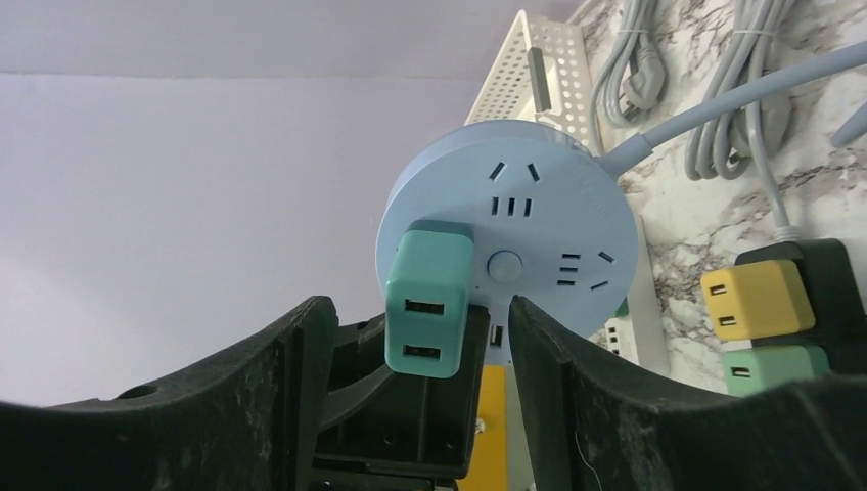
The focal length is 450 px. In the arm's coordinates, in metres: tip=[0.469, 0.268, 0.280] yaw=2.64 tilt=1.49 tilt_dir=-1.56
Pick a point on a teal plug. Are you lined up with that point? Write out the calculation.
Teal plug: at (428, 283)
Going straight down, the gripper lands at: (420, 304)
Offset right in the picture ≈ 0.008 m
Offset up in the picture ≈ 0.006 m
Picture right, in the arm's axes = (cos(yaw), sin(yaw)) = (cos(2.64), sin(2.64)) = (-0.877, 0.481)
Picture up, in the arm's axes = (-sin(yaw), cos(yaw)) = (-0.481, -0.877)
Move = offset right * picture right + offset up * picture up = 0.008 * (-0.877, 0.481) + 0.006 * (-0.481, -0.877) = (-0.010, -0.001) m
Target = tip + move = (0.469, 0.268) + (-0.010, -0.001) = (0.459, 0.267) m
Length of the move = sqrt((-0.010)^2 + (-0.001)^2) = 0.010 m
Lined up (within 0.02 m)? 0.010 < 0.02, so yes
